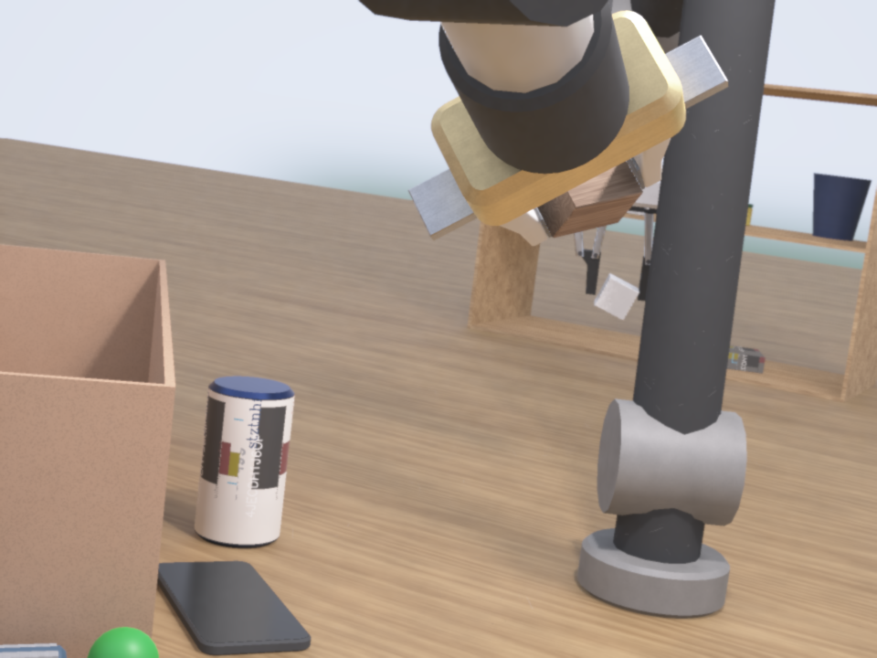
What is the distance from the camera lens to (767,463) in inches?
61.69

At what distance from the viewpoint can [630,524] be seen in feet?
3.380

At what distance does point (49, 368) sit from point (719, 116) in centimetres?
71.5

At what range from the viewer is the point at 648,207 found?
1305 millimetres

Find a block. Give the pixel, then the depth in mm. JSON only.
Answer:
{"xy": [616, 297], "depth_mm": 1323}

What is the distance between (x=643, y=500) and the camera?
1010 millimetres

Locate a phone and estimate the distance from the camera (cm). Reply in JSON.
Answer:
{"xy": [230, 609], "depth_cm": 89.7}

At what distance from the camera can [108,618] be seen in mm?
800

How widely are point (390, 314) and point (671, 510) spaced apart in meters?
1.397

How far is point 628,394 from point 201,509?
960mm

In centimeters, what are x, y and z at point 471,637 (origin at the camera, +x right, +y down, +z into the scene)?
(2.2, 20.7, 92.2)

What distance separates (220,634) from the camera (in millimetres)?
852

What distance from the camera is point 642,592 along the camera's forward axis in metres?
1.003

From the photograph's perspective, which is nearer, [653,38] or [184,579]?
[653,38]

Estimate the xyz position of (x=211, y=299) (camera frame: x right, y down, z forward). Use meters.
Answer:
(-0.382, -0.050, 2.304)

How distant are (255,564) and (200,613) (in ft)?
0.437

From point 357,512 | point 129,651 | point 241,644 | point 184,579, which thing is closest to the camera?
point 129,651

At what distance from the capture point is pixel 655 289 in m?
1.022

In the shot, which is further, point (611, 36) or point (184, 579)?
point (184, 579)
